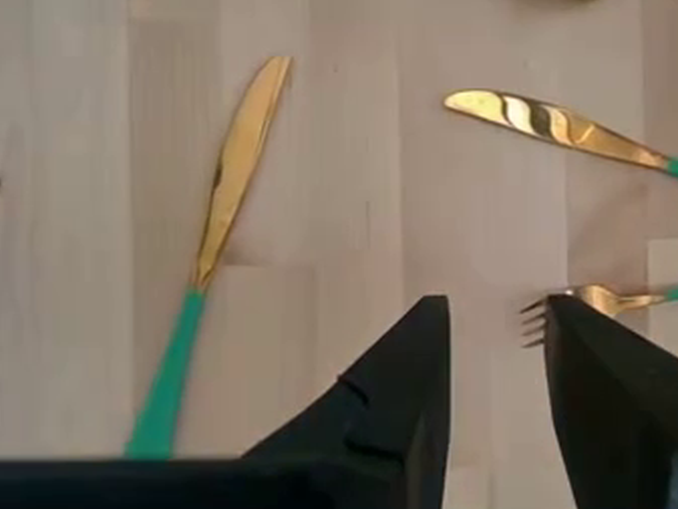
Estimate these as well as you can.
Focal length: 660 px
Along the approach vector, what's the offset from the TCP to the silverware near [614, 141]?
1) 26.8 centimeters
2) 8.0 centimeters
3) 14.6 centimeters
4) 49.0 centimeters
1)
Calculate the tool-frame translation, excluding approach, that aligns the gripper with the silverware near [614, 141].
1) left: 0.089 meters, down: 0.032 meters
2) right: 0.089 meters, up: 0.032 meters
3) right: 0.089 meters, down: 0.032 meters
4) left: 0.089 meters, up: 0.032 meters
3)
